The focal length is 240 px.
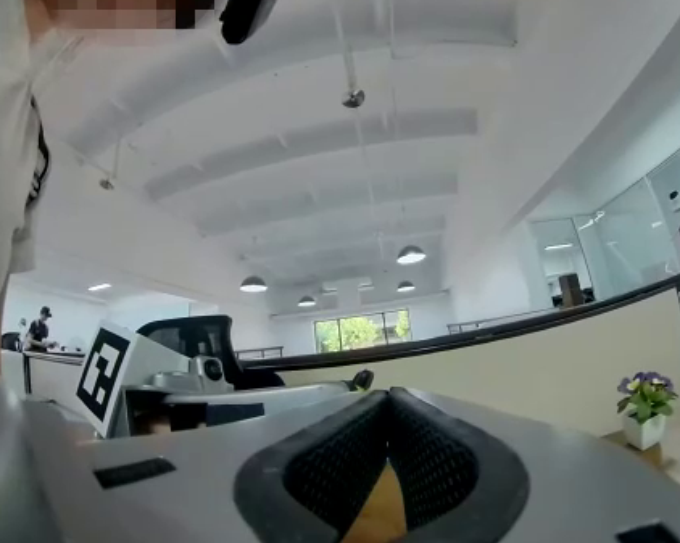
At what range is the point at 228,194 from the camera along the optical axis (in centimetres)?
415.5

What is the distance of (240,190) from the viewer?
4.10 meters

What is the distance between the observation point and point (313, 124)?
9.854 ft

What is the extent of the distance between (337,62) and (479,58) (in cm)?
152.5

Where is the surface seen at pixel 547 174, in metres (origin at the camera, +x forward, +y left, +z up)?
(1.691, -1.930, 0.943)

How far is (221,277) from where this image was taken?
5.70m

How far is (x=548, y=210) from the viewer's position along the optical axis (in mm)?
2900

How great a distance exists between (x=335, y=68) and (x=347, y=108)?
0.60 m

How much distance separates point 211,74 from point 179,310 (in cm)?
503.5

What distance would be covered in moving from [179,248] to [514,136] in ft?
19.52

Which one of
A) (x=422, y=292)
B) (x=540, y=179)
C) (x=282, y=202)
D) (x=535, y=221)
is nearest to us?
(x=540, y=179)

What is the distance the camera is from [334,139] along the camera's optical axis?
3.24 meters

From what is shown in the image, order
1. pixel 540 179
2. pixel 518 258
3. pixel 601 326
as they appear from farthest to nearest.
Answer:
pixel 518 258 → pixel 540 179 → pixel 601 326

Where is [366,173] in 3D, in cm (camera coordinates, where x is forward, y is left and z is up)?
(381.7, -40.0, 162.0)

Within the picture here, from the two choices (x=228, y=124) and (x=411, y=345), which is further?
(x=228, y=124)

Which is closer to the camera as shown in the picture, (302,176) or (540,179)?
(540,179)

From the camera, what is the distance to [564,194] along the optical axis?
8.440 feet

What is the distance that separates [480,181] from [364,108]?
2.08 metres

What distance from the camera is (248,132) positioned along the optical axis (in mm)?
3035

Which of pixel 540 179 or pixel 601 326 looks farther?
pixel 540 179

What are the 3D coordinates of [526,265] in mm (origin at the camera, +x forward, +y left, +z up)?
(2754, -2565, 83)

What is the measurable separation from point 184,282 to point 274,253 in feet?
6.84

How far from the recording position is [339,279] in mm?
6583
